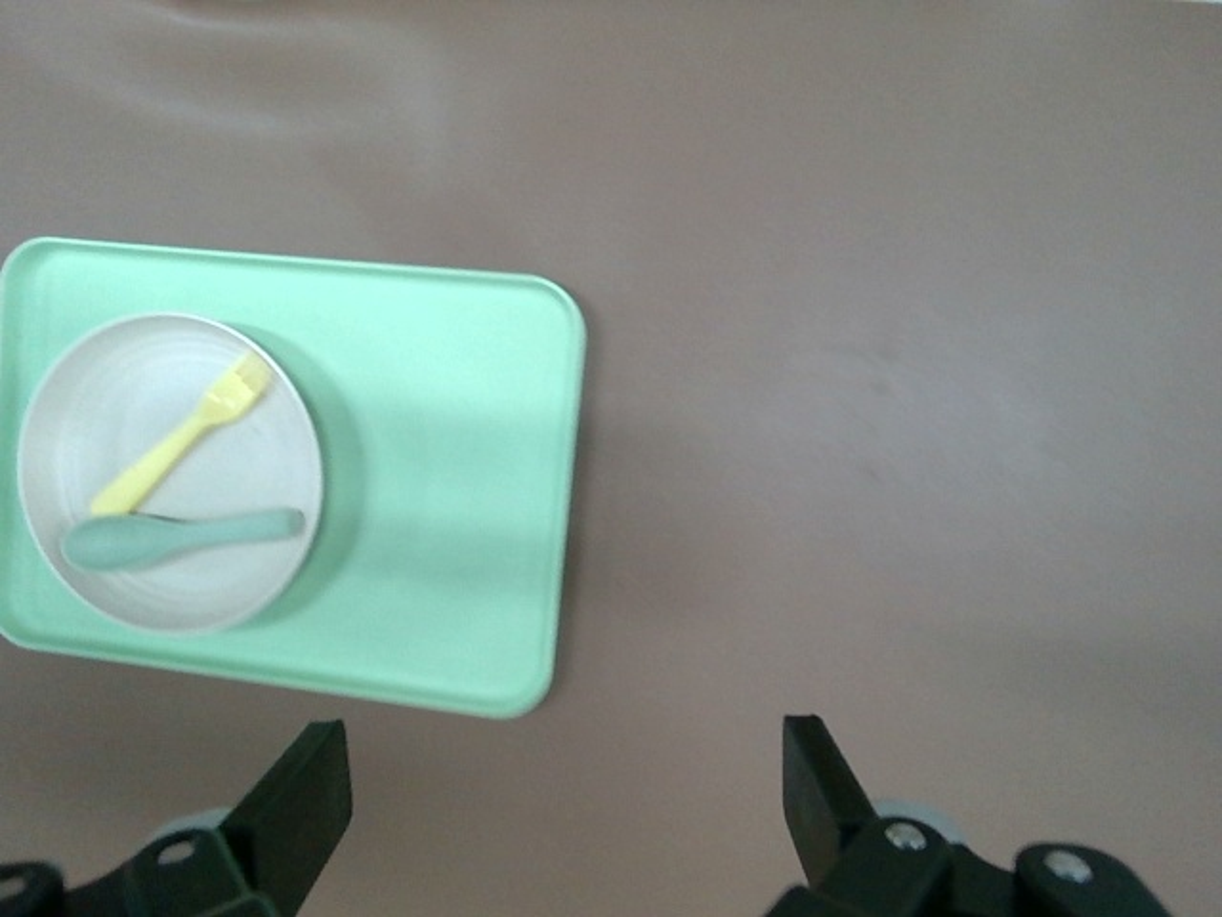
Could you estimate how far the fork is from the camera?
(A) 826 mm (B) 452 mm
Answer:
(B)
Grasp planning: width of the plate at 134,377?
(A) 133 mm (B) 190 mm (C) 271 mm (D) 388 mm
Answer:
(B)
